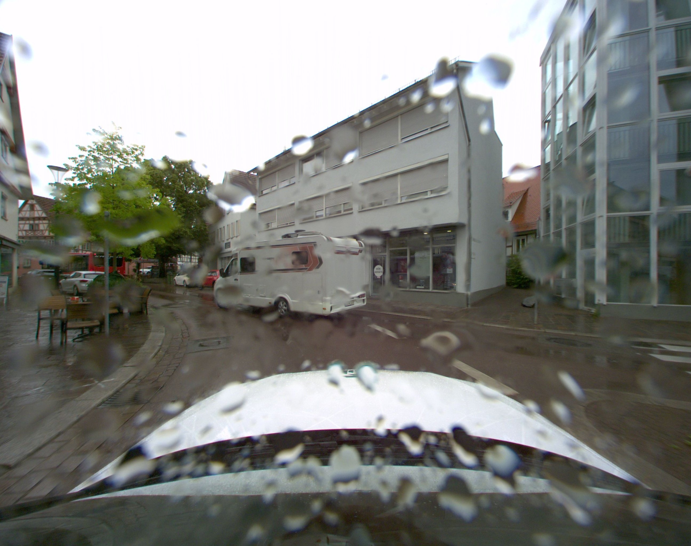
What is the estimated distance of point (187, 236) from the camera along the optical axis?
24638mm

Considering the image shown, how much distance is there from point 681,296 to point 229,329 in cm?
1656

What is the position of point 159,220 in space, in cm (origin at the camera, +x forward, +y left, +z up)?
(984, 728, 193)

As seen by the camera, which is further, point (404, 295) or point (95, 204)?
point (404, 295)

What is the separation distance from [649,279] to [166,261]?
1497 inches

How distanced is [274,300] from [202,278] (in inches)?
528

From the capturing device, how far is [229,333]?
1035 cm

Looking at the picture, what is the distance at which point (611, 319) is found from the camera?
8.57m

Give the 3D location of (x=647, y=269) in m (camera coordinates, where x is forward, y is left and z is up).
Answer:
(8.36, -9.59, 0.07)

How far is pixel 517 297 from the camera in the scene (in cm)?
1338

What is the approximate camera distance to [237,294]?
10.1 meters

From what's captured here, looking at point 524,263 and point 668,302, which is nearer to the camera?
point 668,302

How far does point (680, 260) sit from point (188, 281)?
2761 cm

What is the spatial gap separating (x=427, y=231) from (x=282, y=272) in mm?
6709

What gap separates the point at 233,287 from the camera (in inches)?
408

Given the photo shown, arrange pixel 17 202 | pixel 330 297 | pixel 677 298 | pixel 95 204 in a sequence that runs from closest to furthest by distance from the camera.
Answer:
pixel 330 297, pixel 95 204, pixel 677 298, pixel 17 202

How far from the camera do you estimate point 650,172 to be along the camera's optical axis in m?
2.35

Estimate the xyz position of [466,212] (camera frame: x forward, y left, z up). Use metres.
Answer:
(10.81, -4.86, 2.45)

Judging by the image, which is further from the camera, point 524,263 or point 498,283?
point 524,263

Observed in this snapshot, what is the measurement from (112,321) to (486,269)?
1462 cm

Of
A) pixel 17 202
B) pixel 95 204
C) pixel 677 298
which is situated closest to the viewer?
pixel 95 204

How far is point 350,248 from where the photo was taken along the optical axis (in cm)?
818

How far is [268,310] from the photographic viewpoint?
9512 millimetres
